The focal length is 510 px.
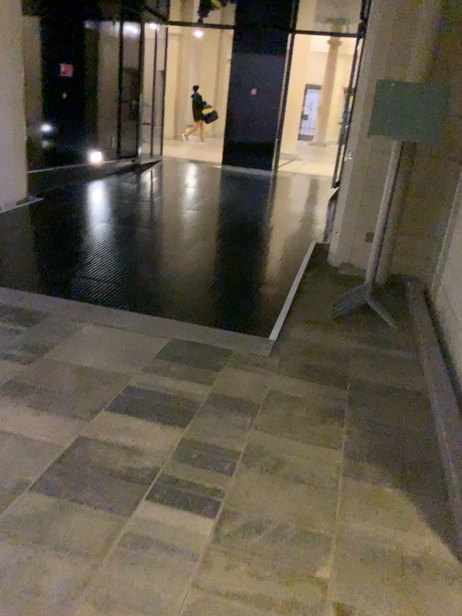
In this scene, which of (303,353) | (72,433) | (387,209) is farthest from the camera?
(387,209)

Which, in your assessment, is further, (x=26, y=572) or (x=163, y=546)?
(x=163, y=546)

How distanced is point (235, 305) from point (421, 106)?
2.02 m

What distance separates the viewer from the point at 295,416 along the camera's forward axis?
273 centimetres

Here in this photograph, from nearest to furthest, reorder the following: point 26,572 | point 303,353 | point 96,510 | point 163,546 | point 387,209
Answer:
point 26,572
point 163,546
point 96,510
point 303,353
point 387,209

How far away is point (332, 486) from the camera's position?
223 centimetres

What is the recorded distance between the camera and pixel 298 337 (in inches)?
146

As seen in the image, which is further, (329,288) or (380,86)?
(329,288)

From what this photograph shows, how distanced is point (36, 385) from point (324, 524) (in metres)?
1.66

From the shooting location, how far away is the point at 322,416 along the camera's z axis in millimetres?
2756

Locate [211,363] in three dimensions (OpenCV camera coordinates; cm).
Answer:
(-11, 39, 321)

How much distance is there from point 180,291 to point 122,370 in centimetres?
138

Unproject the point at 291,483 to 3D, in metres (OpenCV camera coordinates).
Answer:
(0.26, 0.79, 2.22)

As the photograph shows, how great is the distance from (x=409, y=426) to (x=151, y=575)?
1624 millimetres

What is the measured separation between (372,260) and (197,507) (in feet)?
9.30

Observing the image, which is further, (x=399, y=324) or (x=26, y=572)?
(x=399, y=324)

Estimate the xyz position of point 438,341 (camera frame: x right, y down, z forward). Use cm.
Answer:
(157, 31, 387)

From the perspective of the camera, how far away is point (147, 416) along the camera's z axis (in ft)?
8.49

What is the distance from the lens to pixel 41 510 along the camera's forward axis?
1932 mm

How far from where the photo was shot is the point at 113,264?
4.59 metres

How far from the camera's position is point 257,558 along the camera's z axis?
1.83 metres

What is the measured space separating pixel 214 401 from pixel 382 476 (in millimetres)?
939

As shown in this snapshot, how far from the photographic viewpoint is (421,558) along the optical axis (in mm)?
1904
